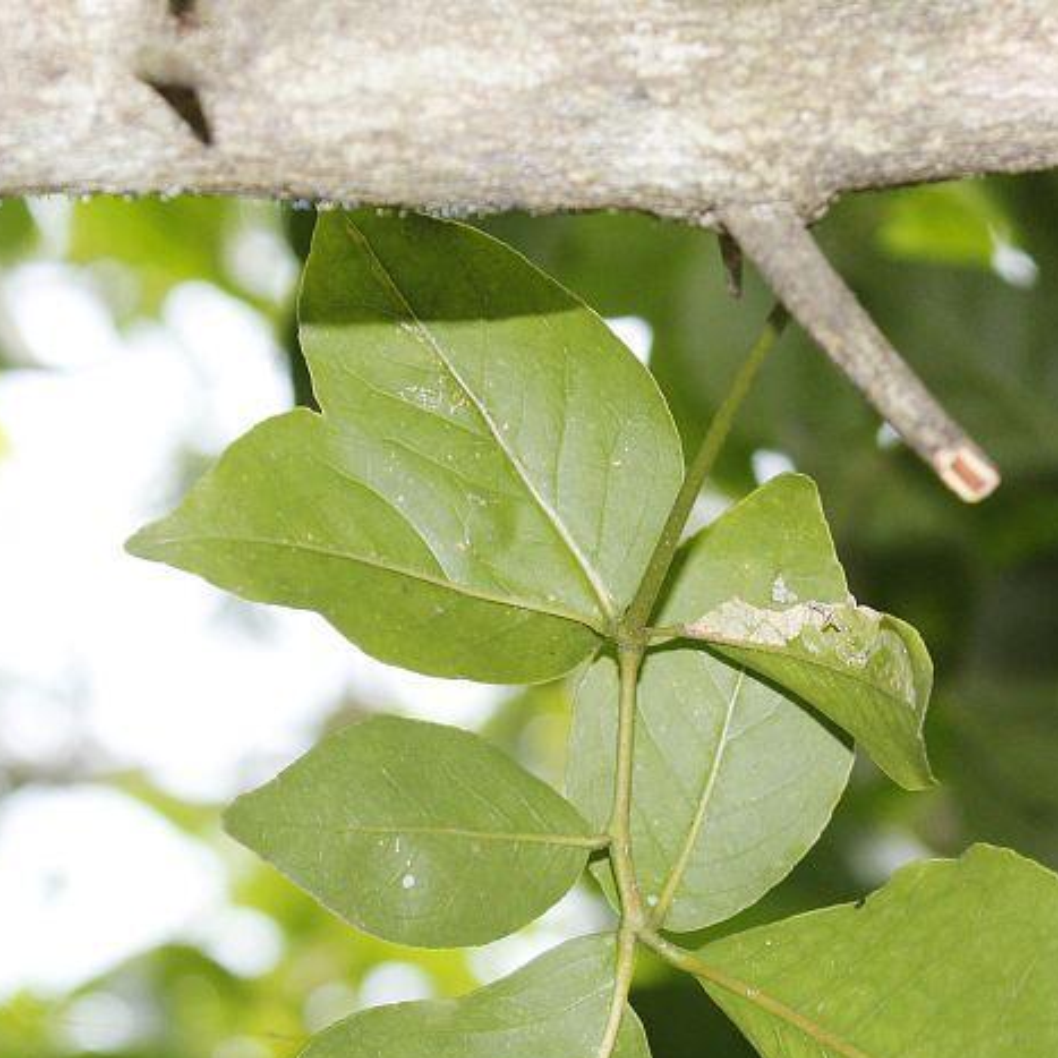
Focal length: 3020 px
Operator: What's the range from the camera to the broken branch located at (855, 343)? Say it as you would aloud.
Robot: Ten inches
